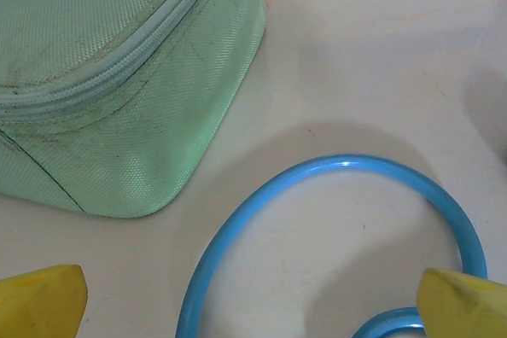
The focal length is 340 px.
Pointing the fingers straight at the mint-green zip case at pixel (104, 70) calls for a shift of 5.4 centimeters to the left and 4.8 centimeters up.
The forward offset of the mint-green zip case at pixel (104, 70) from the gripper's fingertips along the gripper's axis is 5.4 centimeters.
